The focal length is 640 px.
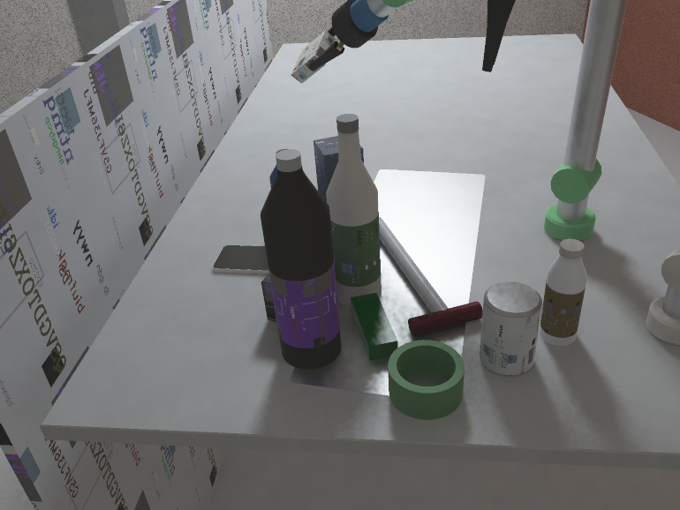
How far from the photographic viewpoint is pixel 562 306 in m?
0.873

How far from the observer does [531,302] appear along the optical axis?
2.701 feet

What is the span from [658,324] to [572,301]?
0.139m

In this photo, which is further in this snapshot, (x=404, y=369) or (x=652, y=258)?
(x=652, y=258)

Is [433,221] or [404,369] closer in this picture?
[404,369]

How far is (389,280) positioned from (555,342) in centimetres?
28.5

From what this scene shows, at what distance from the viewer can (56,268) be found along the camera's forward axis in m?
0.963

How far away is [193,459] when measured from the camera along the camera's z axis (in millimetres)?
1550

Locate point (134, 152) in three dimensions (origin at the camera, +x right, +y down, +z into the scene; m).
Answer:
(-0.391, -0.196, 1.221)

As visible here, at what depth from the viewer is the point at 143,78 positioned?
1256 millimetres

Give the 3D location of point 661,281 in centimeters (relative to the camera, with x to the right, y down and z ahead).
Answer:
(51.1, 4.1, 101.8)

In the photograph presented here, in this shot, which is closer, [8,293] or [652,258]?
[8,293]

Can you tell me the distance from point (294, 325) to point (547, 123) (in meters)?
0.988

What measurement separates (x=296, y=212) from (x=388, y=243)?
0.377 metres

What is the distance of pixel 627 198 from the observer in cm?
123.8

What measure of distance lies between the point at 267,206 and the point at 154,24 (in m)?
0.719

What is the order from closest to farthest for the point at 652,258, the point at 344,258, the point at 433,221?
the point at 344,258 < the point at 652,258 < the point at 433,221

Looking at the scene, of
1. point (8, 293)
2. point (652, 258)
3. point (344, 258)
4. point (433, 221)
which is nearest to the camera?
point (8, 293)

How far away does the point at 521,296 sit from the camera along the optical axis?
833mm

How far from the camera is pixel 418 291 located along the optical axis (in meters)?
1.014

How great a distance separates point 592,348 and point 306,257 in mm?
430

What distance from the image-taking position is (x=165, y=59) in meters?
1.362

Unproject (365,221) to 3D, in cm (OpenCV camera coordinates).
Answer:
(3.7, -4.9, 93.0)
